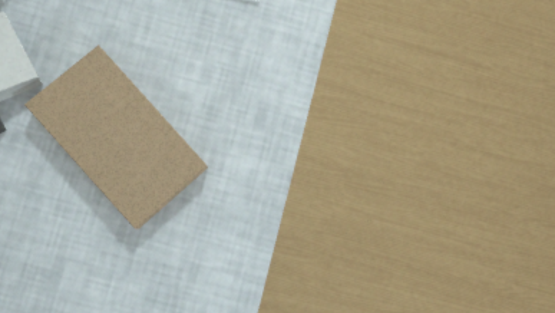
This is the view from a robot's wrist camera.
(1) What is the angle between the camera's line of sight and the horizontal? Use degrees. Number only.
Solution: 78
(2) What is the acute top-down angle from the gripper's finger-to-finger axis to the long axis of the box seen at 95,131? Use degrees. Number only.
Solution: 47
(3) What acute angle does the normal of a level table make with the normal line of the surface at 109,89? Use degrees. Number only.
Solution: 0
